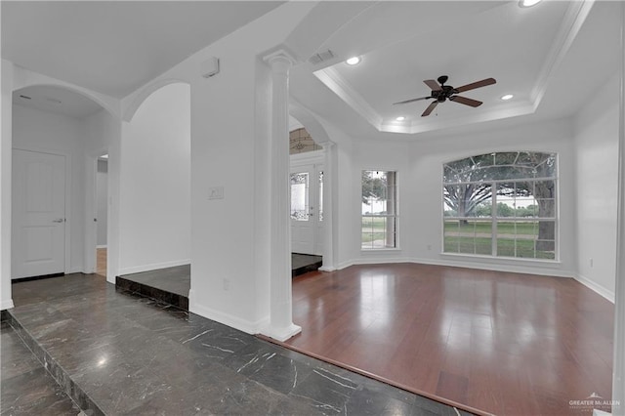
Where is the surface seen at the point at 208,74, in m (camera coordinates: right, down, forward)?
(-1.04, -1.33, 2.68)

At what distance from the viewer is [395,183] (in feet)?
20.0

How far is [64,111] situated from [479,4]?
19.6 feet

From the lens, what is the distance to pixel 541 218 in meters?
4.88

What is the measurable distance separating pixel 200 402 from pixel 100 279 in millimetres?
3902

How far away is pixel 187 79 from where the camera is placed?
296 centimetres

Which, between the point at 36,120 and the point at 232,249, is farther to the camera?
the point at 36,120

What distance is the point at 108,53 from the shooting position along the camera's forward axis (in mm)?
2832

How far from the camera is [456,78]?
3.68m

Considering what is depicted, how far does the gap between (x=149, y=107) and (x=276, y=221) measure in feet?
10.8

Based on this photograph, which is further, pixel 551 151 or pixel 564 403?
pixel 551 151

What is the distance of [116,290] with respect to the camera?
3.64m

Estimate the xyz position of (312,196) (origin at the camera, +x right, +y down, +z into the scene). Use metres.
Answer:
(0.01, -0.24, 5.81)

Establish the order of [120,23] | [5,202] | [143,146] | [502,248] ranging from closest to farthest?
1. [120,23]
2. [5,202]
3. [143,146]
4. [502,248]

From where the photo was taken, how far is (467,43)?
9.58 ft

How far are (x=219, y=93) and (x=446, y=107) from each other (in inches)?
158

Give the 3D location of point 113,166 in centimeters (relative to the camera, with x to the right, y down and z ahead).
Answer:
(-296, -62, 400)

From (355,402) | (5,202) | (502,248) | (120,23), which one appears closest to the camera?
(355,402)

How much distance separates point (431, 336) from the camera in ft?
7.67

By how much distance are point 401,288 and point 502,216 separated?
2.98 meters

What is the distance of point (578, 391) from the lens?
164 cm

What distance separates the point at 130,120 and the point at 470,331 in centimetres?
496

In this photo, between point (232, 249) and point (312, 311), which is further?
point (312, 311)
